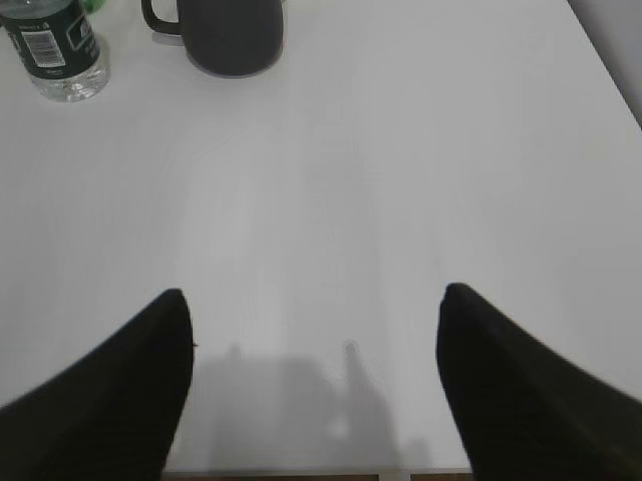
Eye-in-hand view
(1) Given the point at x=176, y=50 and the point at x=3, y=169, return the one closer to the camera.
Solution: the point at x=3, y=169
(2) What depth does the camera see the point at x=596, y=80 at? A rough figure will do.
Solution: 43 cm
(3) How far back from the lens is the point at x=90, y=156? A rough figure will do.
Solution: 36 cm
(4) What depth does the camera see the point at x=236, y=356 at? A rough figure will do.
Solution: 28 cm
(5) Find the distance between the point at x=564, y=313 and the point at x=236, y=356. A rough figure will do.
Solution: 20 cm
(6) Estimate, in the real 3D scene, the distance from the point at x=90, y=156 to the point at x=22, y=68. A rough figure will do.
Solution: 13 cm
(7) please estimate depth for the point at x=22, y=68
A rough figure will do.
Solution: 42 cm
